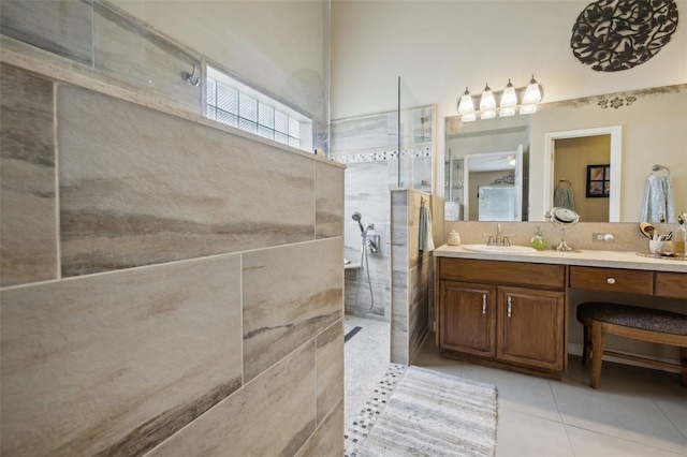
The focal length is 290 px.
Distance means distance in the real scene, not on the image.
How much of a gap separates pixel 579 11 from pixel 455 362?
2859 mm

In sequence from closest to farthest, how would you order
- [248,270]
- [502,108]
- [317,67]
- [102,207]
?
[102,207]
[248,270]
[317,67]
[502,108]

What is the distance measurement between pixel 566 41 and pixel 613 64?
15.1 inches

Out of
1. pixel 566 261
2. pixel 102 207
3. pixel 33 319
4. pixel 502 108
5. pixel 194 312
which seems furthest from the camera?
pixel 502 108

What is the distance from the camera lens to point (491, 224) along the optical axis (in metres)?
2.58

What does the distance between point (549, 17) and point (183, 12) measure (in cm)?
272

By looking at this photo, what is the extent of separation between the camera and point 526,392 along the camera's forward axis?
1.84 m

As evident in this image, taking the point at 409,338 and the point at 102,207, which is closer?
the point at 102,207

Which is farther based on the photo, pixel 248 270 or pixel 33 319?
pixel 248 270

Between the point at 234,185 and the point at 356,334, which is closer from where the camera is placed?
the point at 234,185

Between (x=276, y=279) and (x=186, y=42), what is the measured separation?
0.89 metres

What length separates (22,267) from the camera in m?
0.29

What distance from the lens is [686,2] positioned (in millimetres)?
2002

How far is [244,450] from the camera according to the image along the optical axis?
57 centimetres

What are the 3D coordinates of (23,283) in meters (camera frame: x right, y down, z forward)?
(-0.31, 0.05, 0.29)

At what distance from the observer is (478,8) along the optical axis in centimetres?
253

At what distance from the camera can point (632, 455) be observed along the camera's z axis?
1.38 metres

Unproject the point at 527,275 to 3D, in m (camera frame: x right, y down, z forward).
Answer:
(1.24, 0.32, 1.97)

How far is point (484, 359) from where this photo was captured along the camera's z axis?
7.04 ft

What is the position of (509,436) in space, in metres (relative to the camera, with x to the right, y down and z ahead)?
(0.85, 1.07, 1.49)

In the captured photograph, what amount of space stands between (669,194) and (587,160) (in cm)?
54

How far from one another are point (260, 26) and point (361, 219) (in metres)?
2.29

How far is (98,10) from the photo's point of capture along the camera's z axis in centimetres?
82
